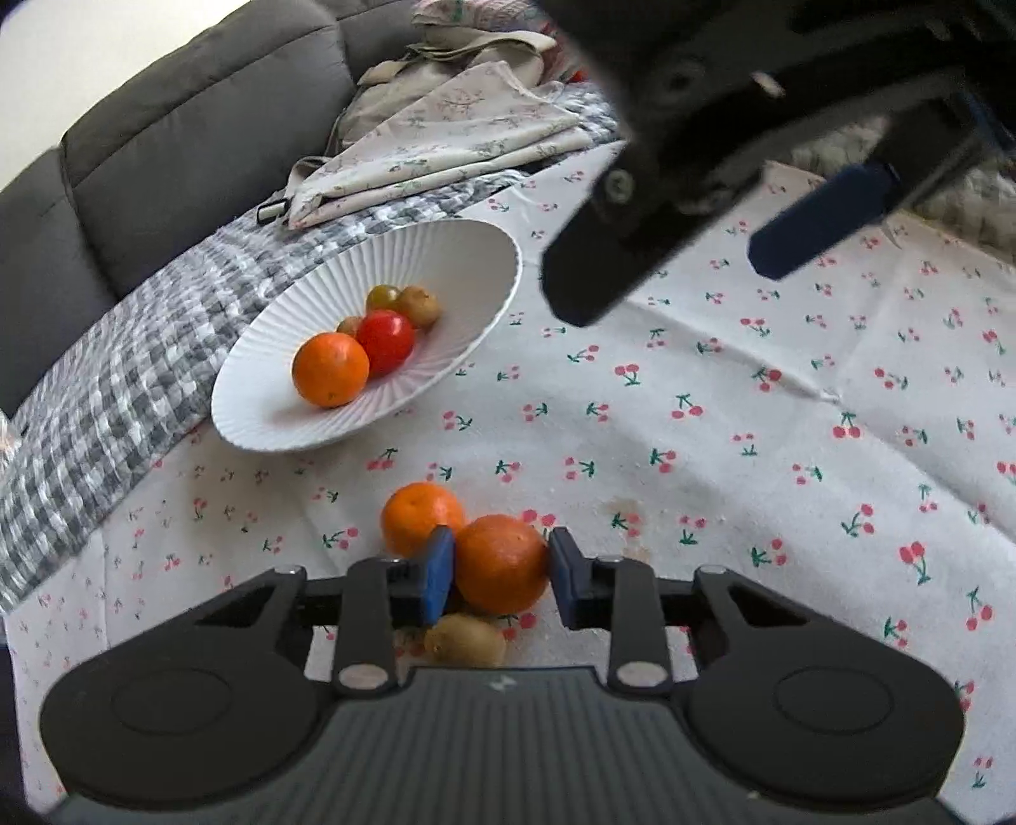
width of the orange near [329, 365]: 0.042 metres
camera depth of the red tomato: 0.266 metres
larger camera distance the white ribbed bowl or the orange near [329, 365]: the white ribbed bowl
